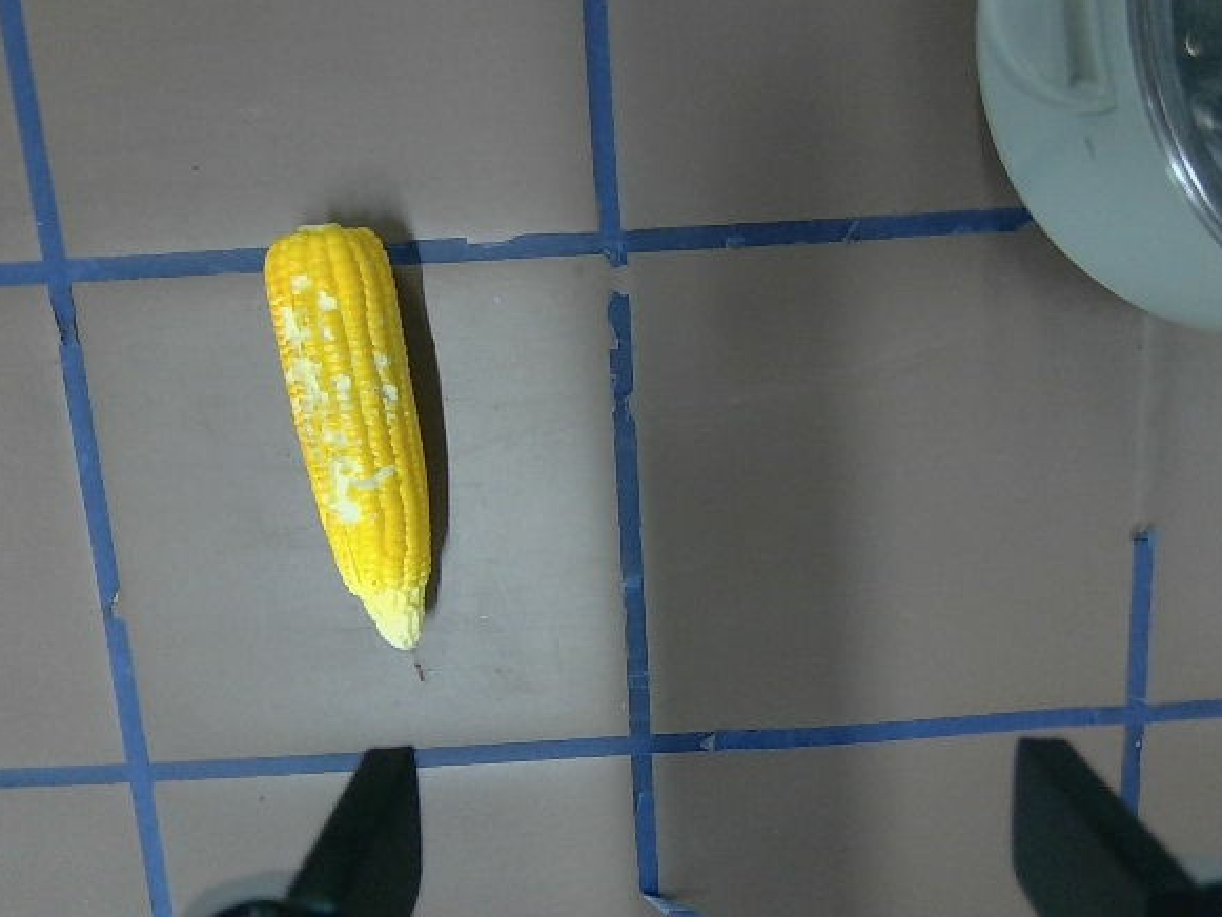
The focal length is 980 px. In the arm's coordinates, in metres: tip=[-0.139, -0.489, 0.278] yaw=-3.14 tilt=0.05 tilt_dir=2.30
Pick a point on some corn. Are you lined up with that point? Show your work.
Corn: at (329, 280)
Where the gripper would land: (643, 449)
Error right in the image ≈ -0.122 m
Error up in the image ≈ 0.079 m
Image right, in the arm's axes = (cos(yaw), sin(yaw)) = (cos(-3.14), sin(-3.14)) = (-1.000, -0.002)
Image up, in the arm's axes = (-sin(yaw), cos(yaw)) = (0.002, -1.000)
Move = error right × image right + error up × image up = -0.122 × (-1.000, -0.002) + 0.079 × (0.002, -1.000) = (0.122, -0.079) m
New position = tip + move = (-0.139, -0.489) + (0.122, -0.079) = (-0.017, -0.568) m
Length of the move = √(0.122² + (-0.079)²) = 0.145 m
Lined up (within 0.02 m)? 0.145 ≥ 0.02, so no
